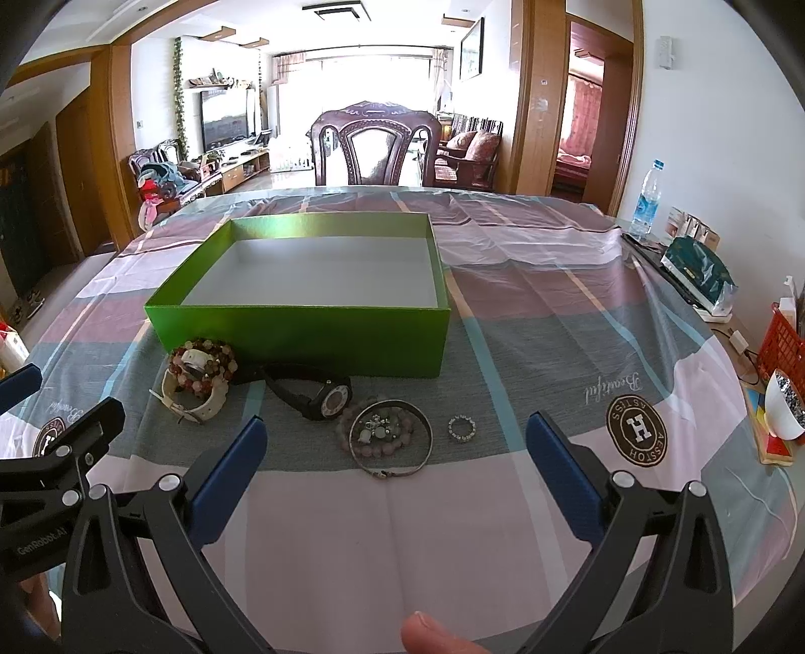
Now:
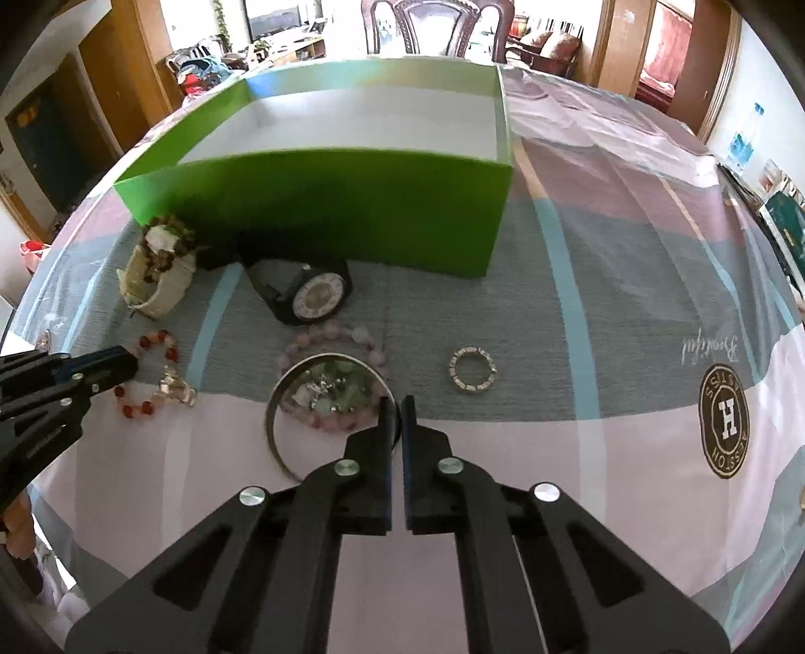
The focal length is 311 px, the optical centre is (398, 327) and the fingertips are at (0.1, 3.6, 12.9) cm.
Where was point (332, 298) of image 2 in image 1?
[341, 401]
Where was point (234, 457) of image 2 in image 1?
[292, 510]
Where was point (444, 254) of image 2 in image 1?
[409, 367]
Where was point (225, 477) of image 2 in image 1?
[286, 524]
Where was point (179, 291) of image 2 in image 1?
[221, 401]
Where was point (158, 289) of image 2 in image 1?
[208, 400]
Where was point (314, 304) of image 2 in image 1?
[331, 406]
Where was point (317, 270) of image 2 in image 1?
[334, 384]
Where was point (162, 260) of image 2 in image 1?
[202, 377]
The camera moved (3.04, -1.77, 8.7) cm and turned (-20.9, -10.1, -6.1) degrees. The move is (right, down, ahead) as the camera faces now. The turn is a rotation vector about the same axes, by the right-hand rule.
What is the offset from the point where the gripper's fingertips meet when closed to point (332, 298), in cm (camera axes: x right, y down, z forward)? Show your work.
Same point in image 1: (341, 401)
Lens distortion: small
Without the rotation = (341, 401) rotated by (20.9, 10.1, 6.1) degrees = (396, 282)
Shift in x = 396 - 332 = 64 px
Pixels from centre = 396 - 398 = -2 px
Depth = (focal length * move right - pixels from centre * move ahead) / shift = (311 * 3.04 - (-2) * 8.7) / 64 = (945.44 - (-17.4)) / 64 = 962.84 / 64 = 15.0 cm
Right of the camera = (x - centre x) * depth / focal length = (332 - 398) * 15.0 / 311 = -3.2 cm
Down from the camera = (y - centre y) * depth / focal length = (298 - 327) * 15.0 / 311 = -1.4 cm
From the fingertips = (right, down, depth) - fingertips = (-3.2, -1.4, 15.0) - (0.1, 3.6, 12.9) = (-3.3, -5.0, 2.1) cm
Between the fingers? no
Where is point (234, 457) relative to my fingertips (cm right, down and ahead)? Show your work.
Same point in image 1: (292, 510)
Lens distortion: significant, but it mostly cancels in the depth
Without the rotation = (292, 510) rotated by (20.9, 10.1, 6.1) degrees = (349, 368)
Shift in x = 349 - 234 = 115 px
Pixels from centre = 349 - 398 = -49 px
Depth = (focal length * move right - pixels from centre * move ahead) / shift = (311 * 3.04 - (-49) * 8.7) / 115 = (945.44 - (-426.3)) / 115 = 1371.74 / 115 = 11.9 cm
Right of the camera ~ -7.5 cm
Down from the camera ~ 5.9 cm
From the fingertips = (right, down, depth) - fingertips = (-7.5, 5.9, 11.9) - (0.1, 3.6, 12.9) = (-7.6, 2.3, -1.0) cm
Between the fingers? no
